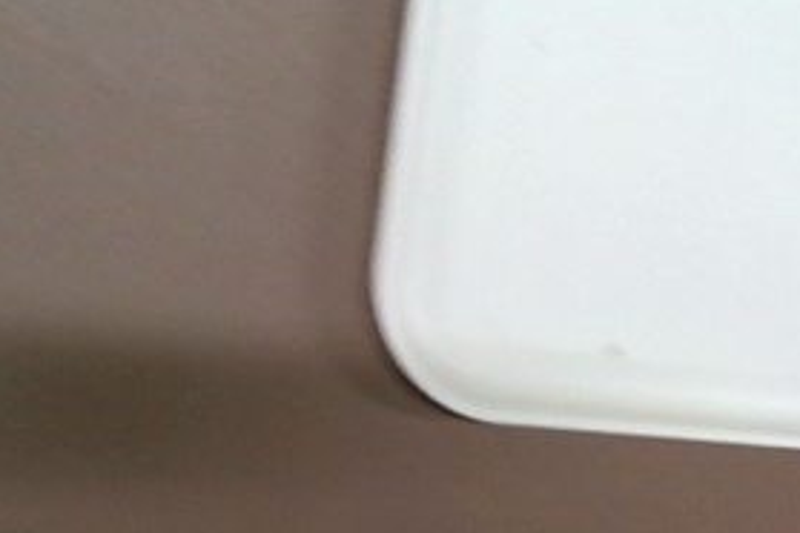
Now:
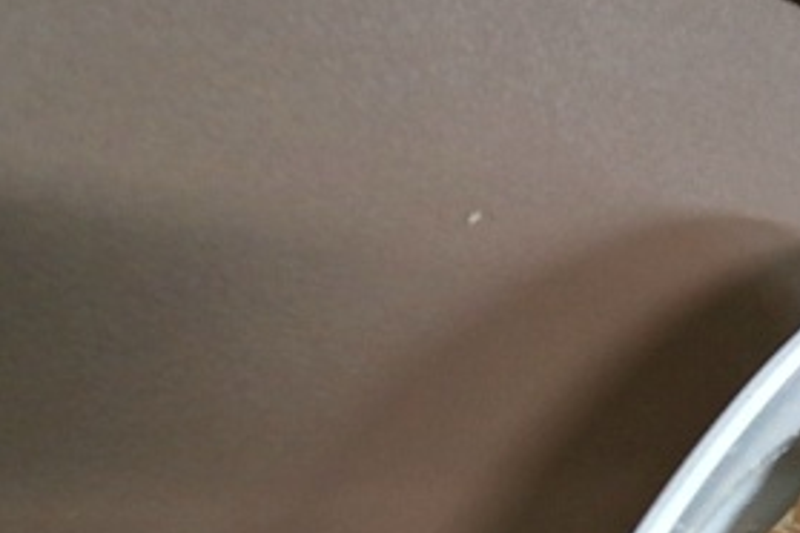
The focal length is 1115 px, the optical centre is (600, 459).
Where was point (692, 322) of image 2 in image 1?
out of view
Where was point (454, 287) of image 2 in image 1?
out of view
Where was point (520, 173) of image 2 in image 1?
out of view
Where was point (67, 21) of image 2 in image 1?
out of view
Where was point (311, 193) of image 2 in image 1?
out of view
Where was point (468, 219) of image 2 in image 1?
out of view
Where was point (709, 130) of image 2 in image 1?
out of view
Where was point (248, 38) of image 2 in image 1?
out of view
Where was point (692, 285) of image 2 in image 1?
out of view
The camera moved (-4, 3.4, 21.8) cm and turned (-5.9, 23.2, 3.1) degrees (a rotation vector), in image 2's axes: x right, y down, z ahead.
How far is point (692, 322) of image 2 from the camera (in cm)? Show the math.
In image 1: out of view, so can't triangulate
Depth ≈ 18.3 cm
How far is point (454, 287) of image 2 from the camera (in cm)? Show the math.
In image 1: out of view, so can't triangulate
Depth ≈ 14.3 cm
